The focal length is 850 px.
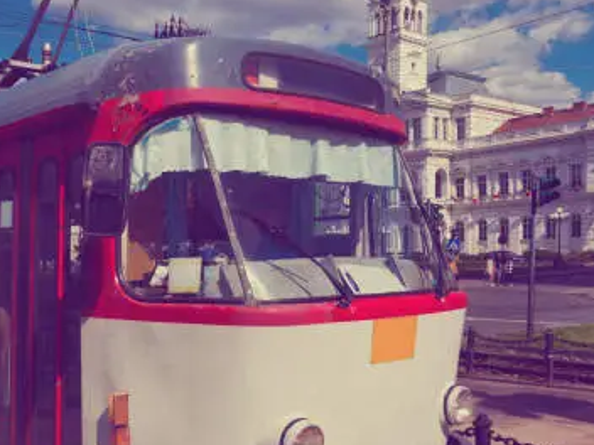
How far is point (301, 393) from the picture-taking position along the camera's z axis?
4.46 meters

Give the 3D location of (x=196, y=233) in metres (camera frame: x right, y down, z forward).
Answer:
(-0.54, 0.06, 4.57)

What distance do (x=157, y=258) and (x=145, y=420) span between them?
85 cm

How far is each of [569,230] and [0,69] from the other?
77.5 metres

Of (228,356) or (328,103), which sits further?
(328,103)

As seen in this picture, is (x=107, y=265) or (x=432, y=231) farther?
(x=432, y=231)

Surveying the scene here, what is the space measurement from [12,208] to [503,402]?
342 inches

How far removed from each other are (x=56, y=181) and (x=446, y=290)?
2558 millimetres

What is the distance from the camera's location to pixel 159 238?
4.61 metres

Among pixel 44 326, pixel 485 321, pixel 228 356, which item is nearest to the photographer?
pixel 228 356

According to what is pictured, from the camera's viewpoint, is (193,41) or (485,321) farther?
(485,321)

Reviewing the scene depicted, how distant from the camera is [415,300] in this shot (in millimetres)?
5161

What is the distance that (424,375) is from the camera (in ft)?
17.2

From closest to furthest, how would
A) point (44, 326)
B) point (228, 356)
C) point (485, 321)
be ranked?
1. point (228, 356)
2. point (44, 326)
3. point (485, 321)

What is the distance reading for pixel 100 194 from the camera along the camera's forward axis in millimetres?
4319

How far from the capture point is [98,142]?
439 centimetres

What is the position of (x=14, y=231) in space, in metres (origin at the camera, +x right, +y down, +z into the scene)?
(-1.84, 0.06, 5.47)

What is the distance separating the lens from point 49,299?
16.8ft

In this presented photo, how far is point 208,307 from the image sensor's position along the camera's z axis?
4347mm

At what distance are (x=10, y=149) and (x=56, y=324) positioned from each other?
4.22 feet

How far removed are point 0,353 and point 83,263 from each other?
3.99 feet

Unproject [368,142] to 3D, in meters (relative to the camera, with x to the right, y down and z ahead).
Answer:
(0.47, -0.53, 5.55)

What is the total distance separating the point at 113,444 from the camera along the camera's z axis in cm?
457
